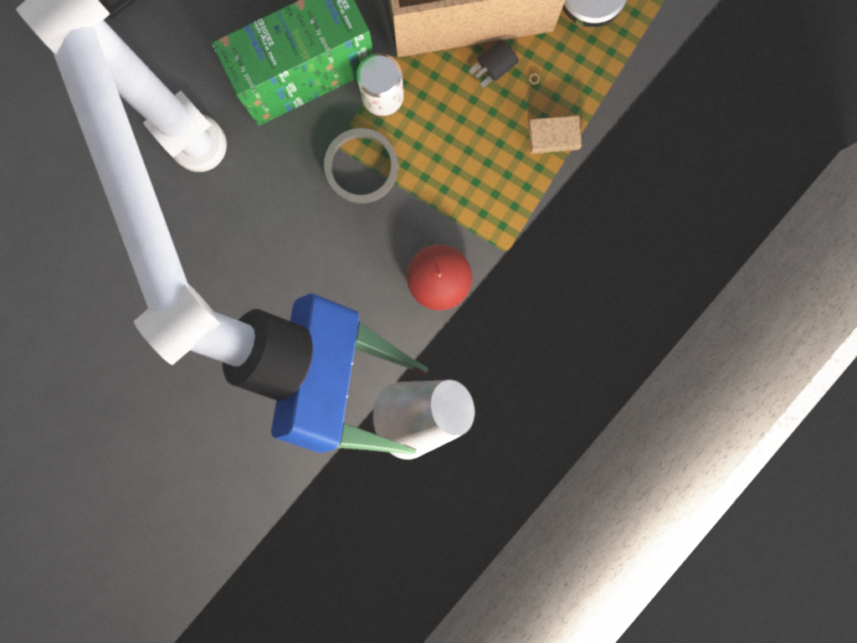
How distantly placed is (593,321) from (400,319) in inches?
37.16

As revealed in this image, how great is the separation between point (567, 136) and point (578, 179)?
36.27 inches

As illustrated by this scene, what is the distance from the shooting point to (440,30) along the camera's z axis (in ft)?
5.648

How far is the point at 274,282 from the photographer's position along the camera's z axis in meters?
1.823

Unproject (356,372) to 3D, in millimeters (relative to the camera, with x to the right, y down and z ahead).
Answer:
(-90, 65, 1821)

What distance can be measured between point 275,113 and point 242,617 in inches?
47.56

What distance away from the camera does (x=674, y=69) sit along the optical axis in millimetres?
2713

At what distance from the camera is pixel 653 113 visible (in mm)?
2711

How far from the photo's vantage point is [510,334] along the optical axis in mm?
2700

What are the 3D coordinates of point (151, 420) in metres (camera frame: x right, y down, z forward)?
(-0.350, 0.125, 1.819)

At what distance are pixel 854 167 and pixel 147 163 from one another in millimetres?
1229

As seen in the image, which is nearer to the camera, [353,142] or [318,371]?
[318,371]

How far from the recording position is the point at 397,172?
5.934ft

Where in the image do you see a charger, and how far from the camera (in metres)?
[495,62], 1.795 metres

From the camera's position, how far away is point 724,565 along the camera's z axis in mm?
2689

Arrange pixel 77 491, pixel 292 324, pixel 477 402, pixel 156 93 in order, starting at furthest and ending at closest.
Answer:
pixel 477 402 > pixel 77 491 > pixel 156 93 > pixel 292 324

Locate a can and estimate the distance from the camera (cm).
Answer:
[380, 84], 169.5 cm

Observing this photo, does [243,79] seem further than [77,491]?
No

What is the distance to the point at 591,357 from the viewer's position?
2.699 meters
